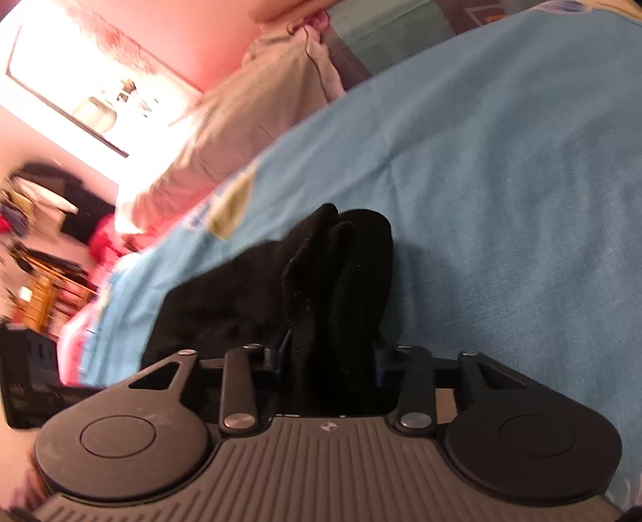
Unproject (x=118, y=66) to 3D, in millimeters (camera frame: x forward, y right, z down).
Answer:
(1103, -1175, -1113)

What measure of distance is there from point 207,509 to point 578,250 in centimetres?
19.7

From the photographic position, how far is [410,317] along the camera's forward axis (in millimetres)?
186

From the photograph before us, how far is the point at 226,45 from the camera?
108.8cm

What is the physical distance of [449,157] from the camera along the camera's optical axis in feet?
0.698

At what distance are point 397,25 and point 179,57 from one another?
46.49 inches

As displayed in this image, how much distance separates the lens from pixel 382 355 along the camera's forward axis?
0.308 feet

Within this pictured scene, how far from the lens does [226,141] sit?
82.6 cm

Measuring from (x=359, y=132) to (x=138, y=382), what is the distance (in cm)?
29.8

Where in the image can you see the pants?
(341, 273)

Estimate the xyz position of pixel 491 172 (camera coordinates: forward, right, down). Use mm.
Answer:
(185, 116, -65)

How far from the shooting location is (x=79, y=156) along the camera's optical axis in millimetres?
1578

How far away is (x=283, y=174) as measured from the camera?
348mm

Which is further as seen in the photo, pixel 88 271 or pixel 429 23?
pixel 88 271

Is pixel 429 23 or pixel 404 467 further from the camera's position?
pixel 429 23

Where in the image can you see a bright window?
(80, 92)

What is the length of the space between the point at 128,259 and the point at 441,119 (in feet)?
2.823

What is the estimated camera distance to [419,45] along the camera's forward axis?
585 millimetres

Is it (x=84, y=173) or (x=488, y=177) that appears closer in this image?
(x=488, y=177)
